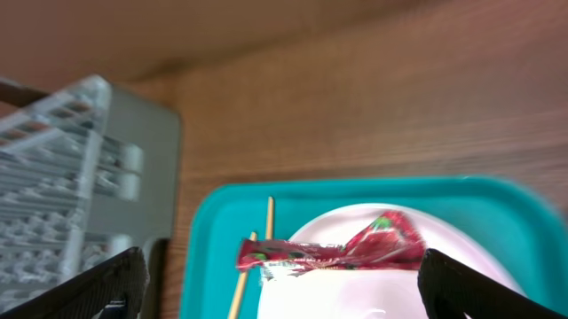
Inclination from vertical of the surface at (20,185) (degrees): 59
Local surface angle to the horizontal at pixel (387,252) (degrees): 6
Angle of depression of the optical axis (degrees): 60
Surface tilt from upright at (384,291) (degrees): 83
